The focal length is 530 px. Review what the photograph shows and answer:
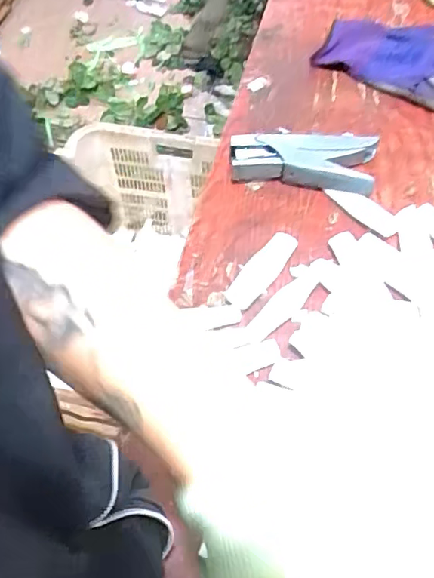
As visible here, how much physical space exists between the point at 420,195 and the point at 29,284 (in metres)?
0.45

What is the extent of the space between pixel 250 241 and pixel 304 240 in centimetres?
5.3

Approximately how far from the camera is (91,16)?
2258 millimetres

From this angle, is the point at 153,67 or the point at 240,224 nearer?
the point at 240,224

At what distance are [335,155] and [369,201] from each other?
0.205 feet

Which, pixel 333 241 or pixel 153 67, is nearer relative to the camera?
pixel 333 241

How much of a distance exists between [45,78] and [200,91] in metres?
0.56

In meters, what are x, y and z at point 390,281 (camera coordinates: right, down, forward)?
(0.158, -0.005, 0.493)

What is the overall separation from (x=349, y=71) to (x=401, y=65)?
5.9 cm

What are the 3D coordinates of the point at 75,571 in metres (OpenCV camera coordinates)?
(-0.064, 0.129, 0.230)

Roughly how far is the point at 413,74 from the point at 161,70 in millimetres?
1540

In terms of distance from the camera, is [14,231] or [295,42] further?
[295,42]

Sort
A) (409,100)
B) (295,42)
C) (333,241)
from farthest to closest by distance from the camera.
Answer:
(295,42), (409,100), (333,241)

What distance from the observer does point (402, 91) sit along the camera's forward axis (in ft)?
2.10

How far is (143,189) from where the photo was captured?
1477 mm

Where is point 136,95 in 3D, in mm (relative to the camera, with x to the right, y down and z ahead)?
(-283, -669, 1924)

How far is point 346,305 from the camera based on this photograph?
0.48 m

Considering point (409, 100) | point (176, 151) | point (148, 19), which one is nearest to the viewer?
point (409, 100)

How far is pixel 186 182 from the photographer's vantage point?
1.43 metres

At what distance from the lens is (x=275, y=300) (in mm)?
492

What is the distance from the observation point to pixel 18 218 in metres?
0.24

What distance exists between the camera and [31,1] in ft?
8.34

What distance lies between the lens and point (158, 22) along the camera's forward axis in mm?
2190
